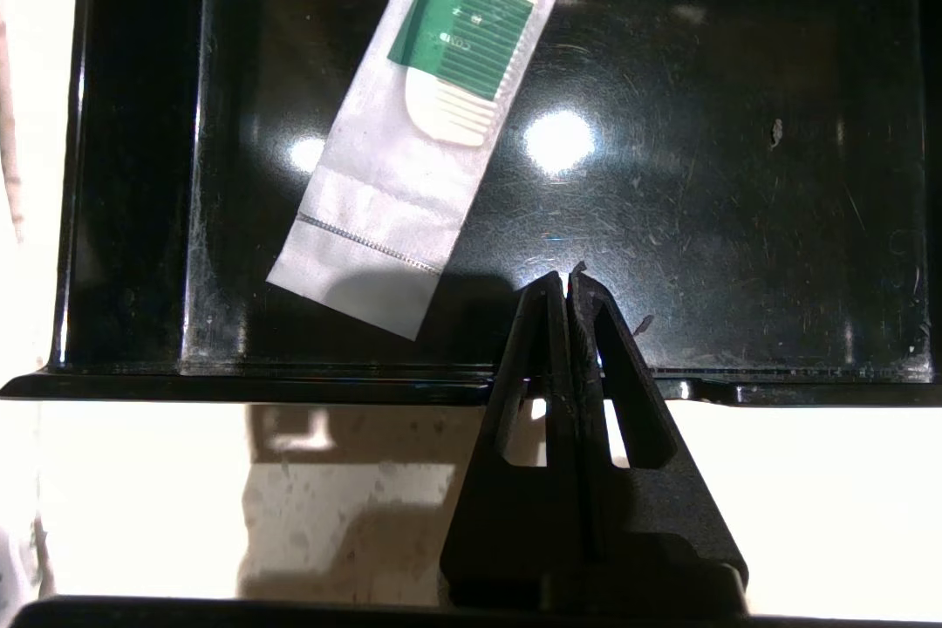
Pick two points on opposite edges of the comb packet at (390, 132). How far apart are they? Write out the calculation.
Real size ≈ 4.1 cm
Edge pixels: (338, 111), (484, 172)
Size in the image = √((484 - 338)² + (172 - 111)²) = 158 px
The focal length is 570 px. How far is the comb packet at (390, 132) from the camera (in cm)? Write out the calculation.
Depth = focal length · real size / size in the image = 570 · 4.1 / 158 = 14.8 cm
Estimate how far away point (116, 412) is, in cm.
14.2
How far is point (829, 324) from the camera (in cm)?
14.8
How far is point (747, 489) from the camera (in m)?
0.150
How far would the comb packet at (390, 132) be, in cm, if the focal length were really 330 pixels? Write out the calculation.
Depth = focal length · real size / size in the image = 330 · 4.1 / 158 = 8.6 cm
